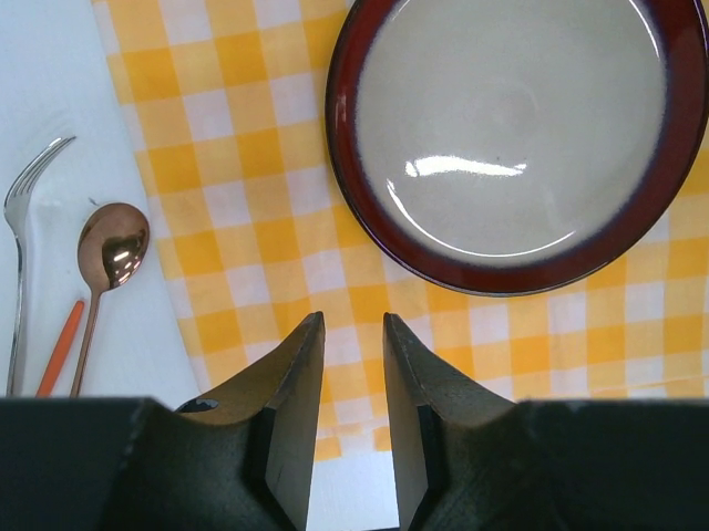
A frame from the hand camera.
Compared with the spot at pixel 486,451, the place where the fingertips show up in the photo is higher.
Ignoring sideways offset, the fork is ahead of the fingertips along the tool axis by 12.3 cm.
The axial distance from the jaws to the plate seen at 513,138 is 13.3 cm.
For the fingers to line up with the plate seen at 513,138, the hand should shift 9.0 cm to the right.
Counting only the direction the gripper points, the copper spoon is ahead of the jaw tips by 10.5 cm.
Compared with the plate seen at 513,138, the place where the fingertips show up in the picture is lower.
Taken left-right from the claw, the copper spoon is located 14.9 cm to the left.
